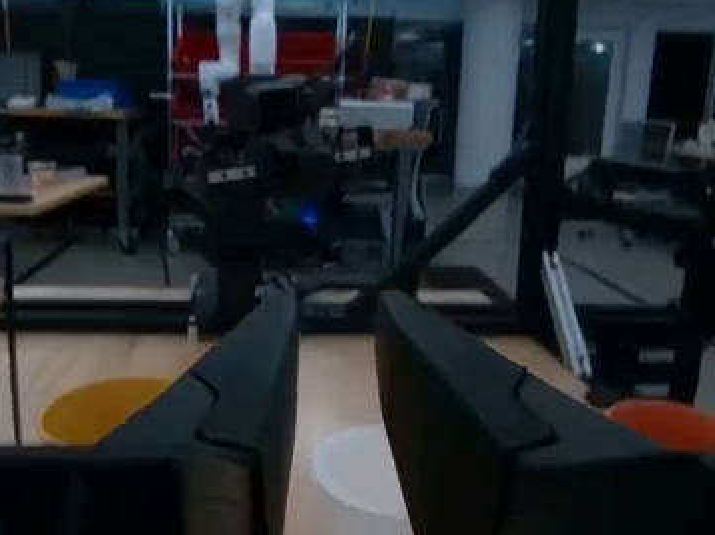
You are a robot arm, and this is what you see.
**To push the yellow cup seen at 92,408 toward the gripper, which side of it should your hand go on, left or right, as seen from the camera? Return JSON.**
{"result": "left"}

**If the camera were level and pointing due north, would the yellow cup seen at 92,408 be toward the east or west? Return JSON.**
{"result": "west"}

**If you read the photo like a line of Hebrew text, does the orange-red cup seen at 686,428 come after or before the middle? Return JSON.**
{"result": "before"}

